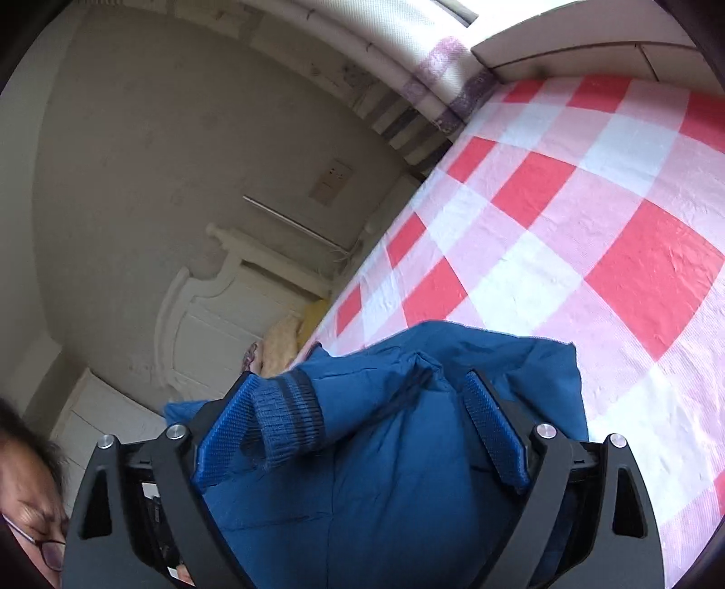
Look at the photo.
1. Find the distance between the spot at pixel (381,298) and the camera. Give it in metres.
Approximately 0.301 m.
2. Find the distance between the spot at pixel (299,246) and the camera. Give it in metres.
Approximately 1.127 m.
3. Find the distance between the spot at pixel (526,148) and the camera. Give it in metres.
Approximately 0.180 m.
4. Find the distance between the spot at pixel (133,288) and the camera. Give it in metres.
Approximately 1.187 m.
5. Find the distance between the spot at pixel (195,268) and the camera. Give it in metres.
Approximately 1.150 m.
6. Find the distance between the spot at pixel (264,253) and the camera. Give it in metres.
Approximately 1.086 m.
